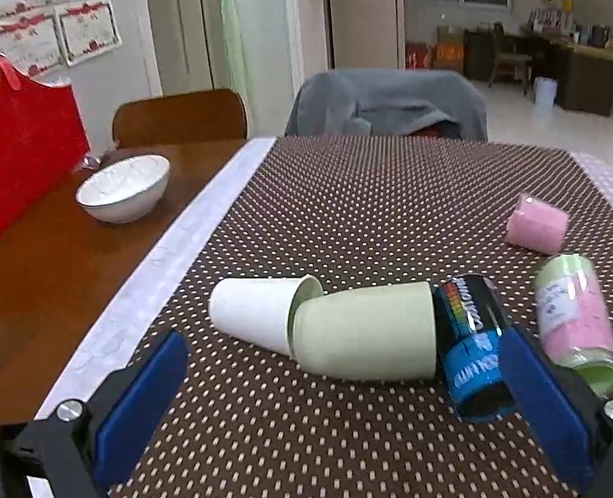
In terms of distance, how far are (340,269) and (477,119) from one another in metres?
0.67

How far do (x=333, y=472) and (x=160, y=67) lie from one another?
8.086 ft

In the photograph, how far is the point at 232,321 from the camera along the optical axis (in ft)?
1.05

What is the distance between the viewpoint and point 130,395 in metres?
0.08

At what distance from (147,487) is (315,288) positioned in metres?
0.22

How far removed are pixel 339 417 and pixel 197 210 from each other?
385 mm

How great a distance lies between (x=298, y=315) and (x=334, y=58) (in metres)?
3.80

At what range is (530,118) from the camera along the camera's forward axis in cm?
268.9

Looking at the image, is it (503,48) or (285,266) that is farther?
(503,48)

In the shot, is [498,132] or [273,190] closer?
[273,190]

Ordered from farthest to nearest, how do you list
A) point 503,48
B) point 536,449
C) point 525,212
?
point 503,48
point 525,212
point 536,449

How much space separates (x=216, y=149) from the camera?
74.7 cm

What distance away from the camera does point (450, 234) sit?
0.44 metres

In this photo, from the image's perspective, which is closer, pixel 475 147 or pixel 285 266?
pixel 285 266

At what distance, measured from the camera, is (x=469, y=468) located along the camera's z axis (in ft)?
0.73

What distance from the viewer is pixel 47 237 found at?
0.55 meters

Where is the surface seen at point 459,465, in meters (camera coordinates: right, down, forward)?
(0.107, 0.162, 0.226)

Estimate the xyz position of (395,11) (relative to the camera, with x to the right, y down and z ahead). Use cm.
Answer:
(81.9, -229.1, 303.4)

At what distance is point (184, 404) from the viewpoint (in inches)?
11.63

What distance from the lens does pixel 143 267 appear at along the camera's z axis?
1.476 feet

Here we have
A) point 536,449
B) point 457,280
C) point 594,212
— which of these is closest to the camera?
point 536,449

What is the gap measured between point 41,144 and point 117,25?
720 mm

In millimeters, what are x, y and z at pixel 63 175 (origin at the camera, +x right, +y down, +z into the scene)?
(-582, -160, 746)
